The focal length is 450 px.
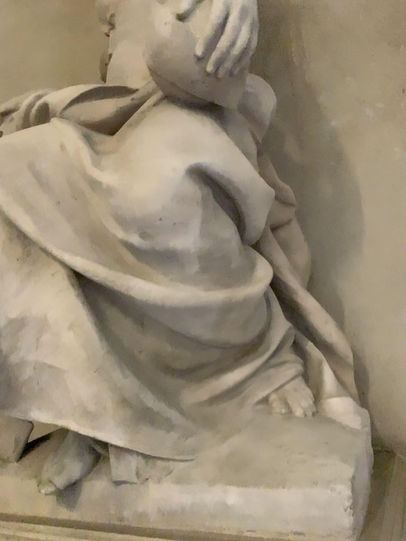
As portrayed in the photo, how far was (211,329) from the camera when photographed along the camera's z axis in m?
1.46

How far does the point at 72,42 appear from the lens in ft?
9.52

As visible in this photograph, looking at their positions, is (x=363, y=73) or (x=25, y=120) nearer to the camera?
(x=25, y=120)

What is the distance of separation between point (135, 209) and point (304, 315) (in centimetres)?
88

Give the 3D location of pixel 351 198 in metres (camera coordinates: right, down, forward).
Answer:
(0.68, -0.32, 2.09)

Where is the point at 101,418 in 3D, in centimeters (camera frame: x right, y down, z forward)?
(-31, 45, 138)

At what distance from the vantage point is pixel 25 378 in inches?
52.7

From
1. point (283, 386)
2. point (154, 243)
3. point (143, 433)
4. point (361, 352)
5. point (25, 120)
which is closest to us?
point (154, 243)

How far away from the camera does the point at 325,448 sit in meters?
1.31

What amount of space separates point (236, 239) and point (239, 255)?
0.18 feet

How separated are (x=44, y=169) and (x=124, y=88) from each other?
1.52ft

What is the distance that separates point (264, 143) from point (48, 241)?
143 centimetres

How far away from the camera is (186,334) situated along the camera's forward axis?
1459 mm

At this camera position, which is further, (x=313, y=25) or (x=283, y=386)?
(x=313, y=25)

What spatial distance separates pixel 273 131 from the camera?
240 centimetres

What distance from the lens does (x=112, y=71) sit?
6.54 ft

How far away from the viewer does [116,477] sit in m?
1.42

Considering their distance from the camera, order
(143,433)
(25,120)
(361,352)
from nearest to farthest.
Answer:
(143,433) < (25,120) < (361,352)

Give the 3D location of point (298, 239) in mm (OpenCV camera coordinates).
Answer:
(430, -138, 2068)

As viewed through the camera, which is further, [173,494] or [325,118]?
[325,118]

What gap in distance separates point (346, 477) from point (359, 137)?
148 cm

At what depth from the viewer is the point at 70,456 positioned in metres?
1.49

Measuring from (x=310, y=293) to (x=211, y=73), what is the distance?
47.2 inches
